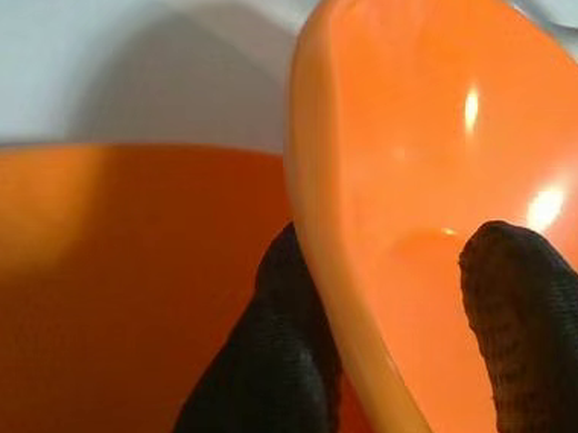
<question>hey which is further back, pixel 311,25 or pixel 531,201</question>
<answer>Pixel 531,201</answer>
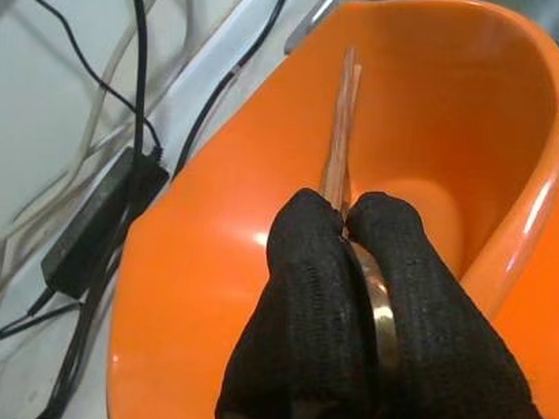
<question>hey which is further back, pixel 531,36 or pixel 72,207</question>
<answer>Pixel 72,207</answer>
